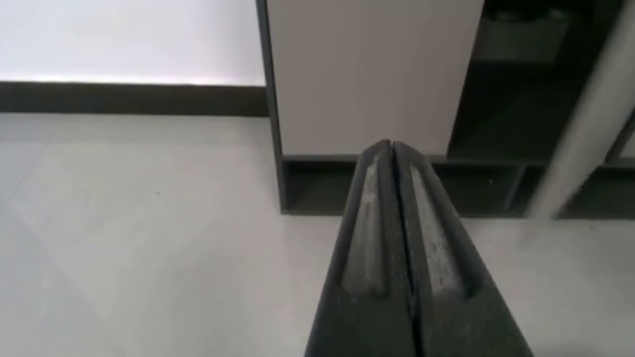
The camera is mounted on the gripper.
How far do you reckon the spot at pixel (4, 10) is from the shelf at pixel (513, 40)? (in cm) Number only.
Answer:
58.2
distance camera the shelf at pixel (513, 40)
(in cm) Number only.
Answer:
54.6
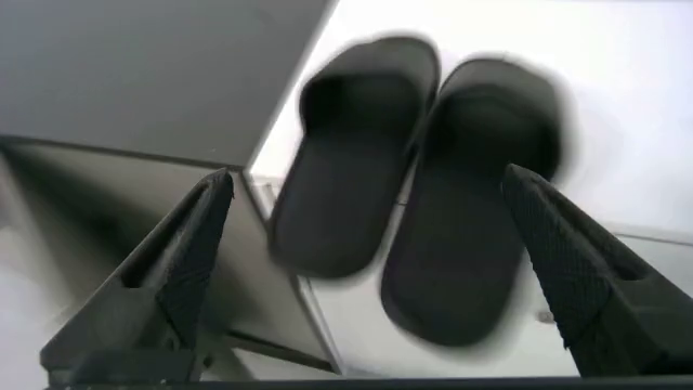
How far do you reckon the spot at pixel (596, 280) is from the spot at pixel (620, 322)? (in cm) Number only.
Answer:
1.0
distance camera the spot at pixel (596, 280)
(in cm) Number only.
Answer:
7.9
